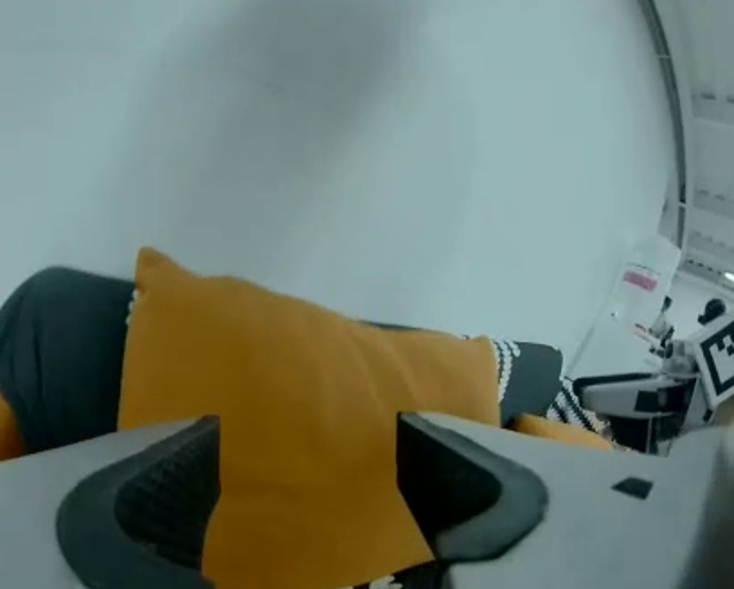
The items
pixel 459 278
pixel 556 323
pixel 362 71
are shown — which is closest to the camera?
pixel 362 71

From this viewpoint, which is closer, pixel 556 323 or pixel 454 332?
pixel 454 332

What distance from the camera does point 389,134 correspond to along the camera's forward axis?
1.266 feet

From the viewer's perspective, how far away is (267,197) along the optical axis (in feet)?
1.09

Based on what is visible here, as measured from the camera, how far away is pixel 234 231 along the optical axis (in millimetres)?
326

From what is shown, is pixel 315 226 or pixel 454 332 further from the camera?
pixel 454 332

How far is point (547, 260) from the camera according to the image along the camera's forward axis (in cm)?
77.8

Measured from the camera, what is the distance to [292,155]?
1.074ft

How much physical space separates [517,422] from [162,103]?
3.551 feet

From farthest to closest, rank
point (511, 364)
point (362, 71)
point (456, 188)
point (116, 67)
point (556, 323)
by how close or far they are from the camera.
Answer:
point (556, 323) → point (511, 364) → point (456, 188) → point (362, 71) → point (116, 67)

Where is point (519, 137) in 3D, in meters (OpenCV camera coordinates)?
(0.354, -0.338, 0.535)

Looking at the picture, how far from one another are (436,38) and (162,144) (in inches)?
18.35

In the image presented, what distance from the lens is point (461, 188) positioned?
0.50 m

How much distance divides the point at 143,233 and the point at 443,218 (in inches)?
19.43

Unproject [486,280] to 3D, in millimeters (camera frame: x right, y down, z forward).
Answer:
(288, -32, 649)

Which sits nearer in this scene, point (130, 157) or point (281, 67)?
point (130, 157)

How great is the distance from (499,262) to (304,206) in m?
0.50

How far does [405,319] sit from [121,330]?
0.48m

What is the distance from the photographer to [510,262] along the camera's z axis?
2.213 ft

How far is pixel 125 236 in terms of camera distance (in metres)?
0.25

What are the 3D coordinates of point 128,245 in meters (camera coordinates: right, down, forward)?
(-0.299, -0.060, 0.258)

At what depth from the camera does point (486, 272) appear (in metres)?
0.64

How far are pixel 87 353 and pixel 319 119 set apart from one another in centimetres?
42.4
